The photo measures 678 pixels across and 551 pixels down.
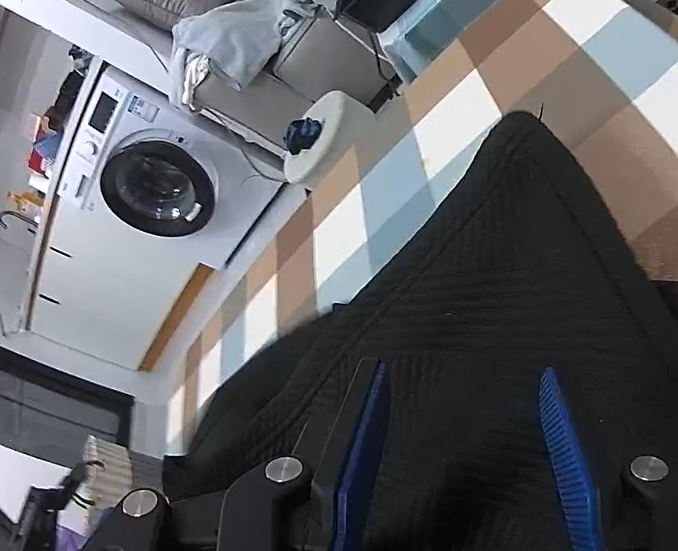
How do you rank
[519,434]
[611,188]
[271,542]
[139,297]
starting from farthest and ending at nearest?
[139,297], [611,188], [519,434], [271,542]

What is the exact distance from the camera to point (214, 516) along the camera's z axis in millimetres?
77

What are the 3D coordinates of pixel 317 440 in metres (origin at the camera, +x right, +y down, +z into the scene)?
(-0.005, 0.032, 0.092)

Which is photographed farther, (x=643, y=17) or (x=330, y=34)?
(x=330, y=34)

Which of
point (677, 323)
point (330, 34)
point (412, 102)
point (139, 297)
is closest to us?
point (677, 323)

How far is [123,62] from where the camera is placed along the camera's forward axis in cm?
159.3

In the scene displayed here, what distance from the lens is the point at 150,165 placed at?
1.915m

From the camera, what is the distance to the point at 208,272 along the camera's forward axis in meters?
2.478

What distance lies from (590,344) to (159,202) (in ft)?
6.964

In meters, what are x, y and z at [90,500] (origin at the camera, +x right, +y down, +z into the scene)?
(-0.875, 0.733, 1.373)

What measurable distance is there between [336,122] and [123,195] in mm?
1159

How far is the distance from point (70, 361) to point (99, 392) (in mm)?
283

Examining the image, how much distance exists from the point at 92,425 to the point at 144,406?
0.393 m

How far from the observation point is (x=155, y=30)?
1618 millimetres

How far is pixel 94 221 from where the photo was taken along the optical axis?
2.156m

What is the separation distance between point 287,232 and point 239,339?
0.405 feet

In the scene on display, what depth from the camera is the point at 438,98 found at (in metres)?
0.357

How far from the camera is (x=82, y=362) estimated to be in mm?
2958

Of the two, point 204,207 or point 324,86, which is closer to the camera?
point 324,86

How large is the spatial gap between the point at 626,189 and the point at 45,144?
7.780ft

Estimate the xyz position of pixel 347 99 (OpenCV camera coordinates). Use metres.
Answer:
(0.008, -0.497, 1.349)

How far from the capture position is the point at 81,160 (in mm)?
1839

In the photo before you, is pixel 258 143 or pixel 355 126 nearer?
pixel 355 126
